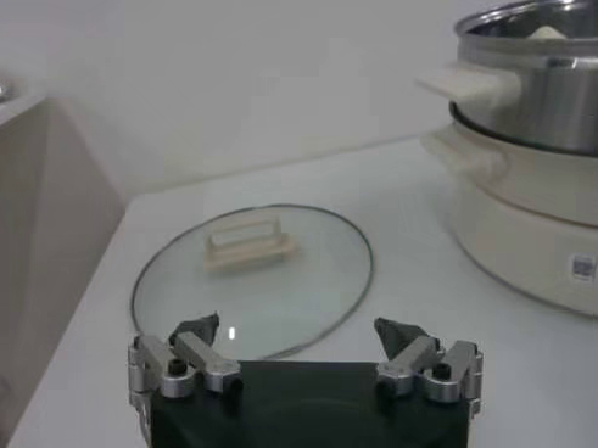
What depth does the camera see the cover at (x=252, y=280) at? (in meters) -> 0.450 m
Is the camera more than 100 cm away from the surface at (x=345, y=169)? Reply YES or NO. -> NO
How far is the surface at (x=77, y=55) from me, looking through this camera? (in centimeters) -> 58.7 cm
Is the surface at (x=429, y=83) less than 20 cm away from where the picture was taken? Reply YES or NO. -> NO
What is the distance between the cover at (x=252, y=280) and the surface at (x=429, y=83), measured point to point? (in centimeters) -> 26.7 cm
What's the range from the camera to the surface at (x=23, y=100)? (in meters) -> 0.549 m
